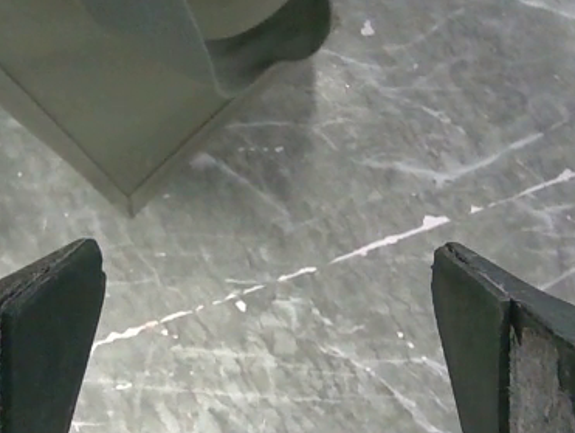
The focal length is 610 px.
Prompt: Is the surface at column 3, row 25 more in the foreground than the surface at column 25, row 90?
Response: yes

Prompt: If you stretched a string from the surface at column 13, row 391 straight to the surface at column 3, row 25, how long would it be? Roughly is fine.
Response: about 19 cm

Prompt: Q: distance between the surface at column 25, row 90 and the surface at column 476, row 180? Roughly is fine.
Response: about 35 cm

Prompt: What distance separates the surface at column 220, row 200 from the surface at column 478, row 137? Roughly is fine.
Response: about 22 cm

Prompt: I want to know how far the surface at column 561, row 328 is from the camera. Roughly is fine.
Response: about 9 cm

